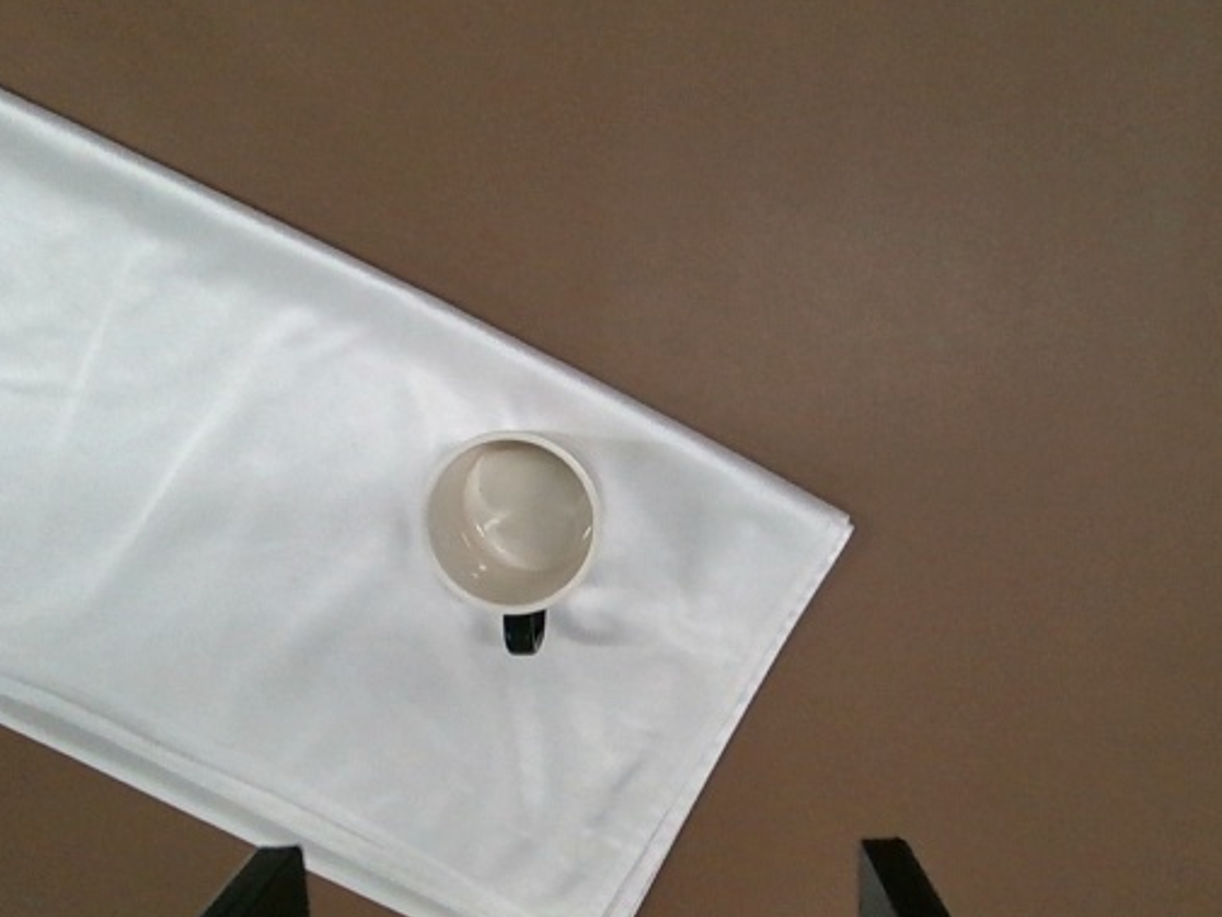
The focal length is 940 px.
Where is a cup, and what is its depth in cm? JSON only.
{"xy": [509, 504], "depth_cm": 56.8}
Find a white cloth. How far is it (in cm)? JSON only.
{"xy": [160, 419], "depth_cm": 56.8}
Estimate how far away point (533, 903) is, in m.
0.600
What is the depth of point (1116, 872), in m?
0.586
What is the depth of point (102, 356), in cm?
56.4
